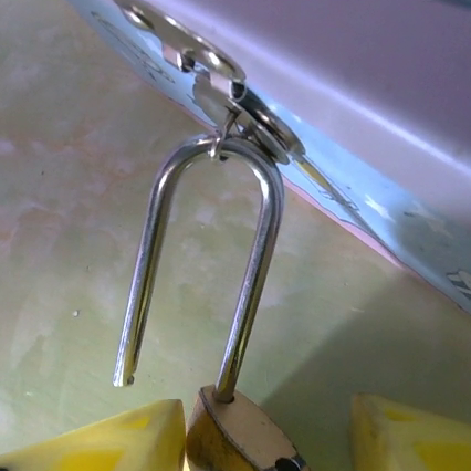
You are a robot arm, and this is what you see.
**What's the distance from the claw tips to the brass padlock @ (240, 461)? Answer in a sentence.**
From the end effector fingertips to the brass padlock @ (240, 461) it is 1.5 centimetres.

